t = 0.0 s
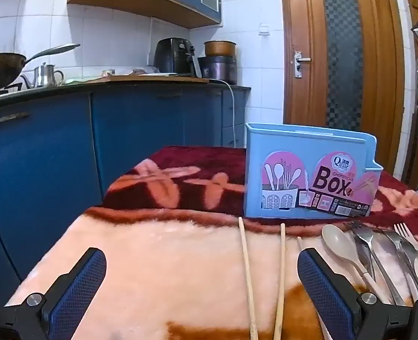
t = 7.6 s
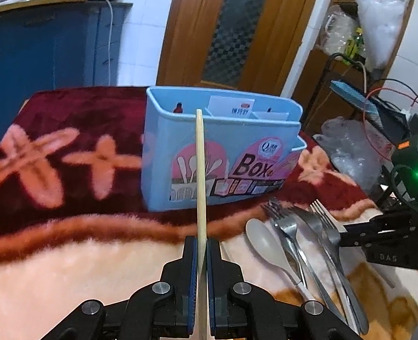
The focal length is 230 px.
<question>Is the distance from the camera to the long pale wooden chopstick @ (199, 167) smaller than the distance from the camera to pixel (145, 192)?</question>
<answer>Yes.</answer>
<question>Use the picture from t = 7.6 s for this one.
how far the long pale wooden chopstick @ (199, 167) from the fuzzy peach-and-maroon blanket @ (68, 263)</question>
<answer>13.1 cm.</answer>
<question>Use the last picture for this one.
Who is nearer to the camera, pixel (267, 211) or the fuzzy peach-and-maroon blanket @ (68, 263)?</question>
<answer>The fuzzy peach-and-maroon blanket @ (68, 263).</answer>
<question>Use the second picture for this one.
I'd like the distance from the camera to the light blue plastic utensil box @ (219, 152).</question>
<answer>19.8 cm.</answer>
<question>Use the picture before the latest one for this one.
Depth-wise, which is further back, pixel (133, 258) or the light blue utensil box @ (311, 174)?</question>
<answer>The light blue utensil box @ (311, 174).</answer>
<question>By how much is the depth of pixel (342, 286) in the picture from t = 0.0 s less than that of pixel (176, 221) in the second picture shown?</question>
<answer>14.5 cm.</answer>
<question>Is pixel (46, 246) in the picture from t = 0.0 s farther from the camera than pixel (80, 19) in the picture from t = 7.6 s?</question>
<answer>No.</answer>
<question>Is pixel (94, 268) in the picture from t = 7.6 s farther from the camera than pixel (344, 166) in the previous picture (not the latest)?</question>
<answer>No.</answer>
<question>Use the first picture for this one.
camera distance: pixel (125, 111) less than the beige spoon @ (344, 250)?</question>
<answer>No.</answer>
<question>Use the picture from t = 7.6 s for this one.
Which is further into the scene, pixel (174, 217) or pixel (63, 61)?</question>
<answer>Pixel (63, 61).</answer>
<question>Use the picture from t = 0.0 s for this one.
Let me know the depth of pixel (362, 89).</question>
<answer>116.6 cm.</answer>
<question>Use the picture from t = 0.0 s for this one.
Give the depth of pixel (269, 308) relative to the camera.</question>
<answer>13.9 cm.</answer>
